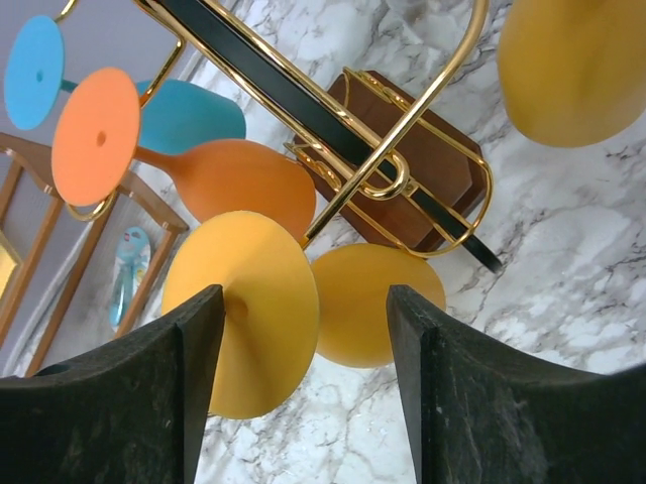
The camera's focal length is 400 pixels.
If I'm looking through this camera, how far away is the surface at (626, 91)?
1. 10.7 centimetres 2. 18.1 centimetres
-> 2. 18.1 centimetres
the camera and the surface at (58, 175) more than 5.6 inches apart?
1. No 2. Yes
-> 2. Yes
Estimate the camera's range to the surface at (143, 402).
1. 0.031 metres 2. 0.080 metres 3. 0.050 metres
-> 2. 0.080 metres
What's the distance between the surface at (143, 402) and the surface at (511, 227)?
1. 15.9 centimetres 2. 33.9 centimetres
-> 2. 33.9 centimetres
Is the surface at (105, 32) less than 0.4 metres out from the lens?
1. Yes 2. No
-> 2. No
